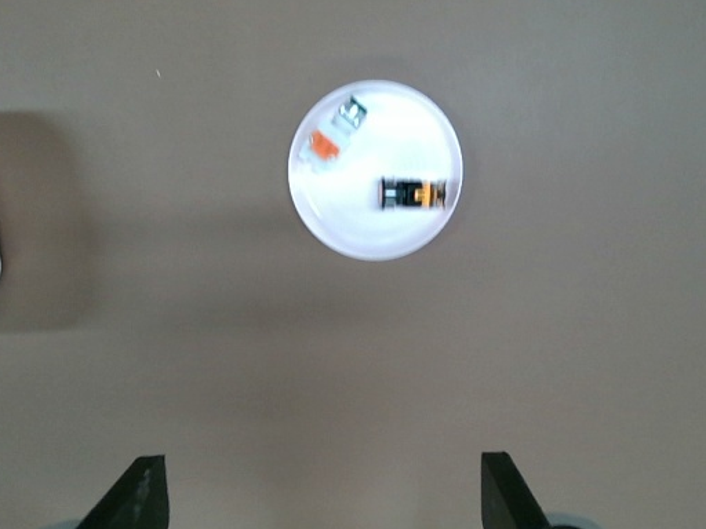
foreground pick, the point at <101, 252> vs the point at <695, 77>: The point at <695, 77>.
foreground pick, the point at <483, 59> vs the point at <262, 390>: The point at <483, 59>.
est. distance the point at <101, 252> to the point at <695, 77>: 67.4 centimetres.
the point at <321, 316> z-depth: 62.2 centimetres.
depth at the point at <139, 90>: 58.3 centimetres.
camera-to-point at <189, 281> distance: 62.5 centimetres.
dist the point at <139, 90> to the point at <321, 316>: 32.1 centimetres.
